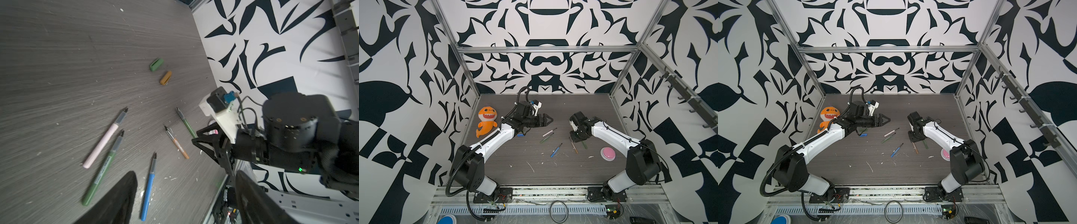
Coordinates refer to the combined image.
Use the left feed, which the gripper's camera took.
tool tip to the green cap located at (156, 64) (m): 0.329
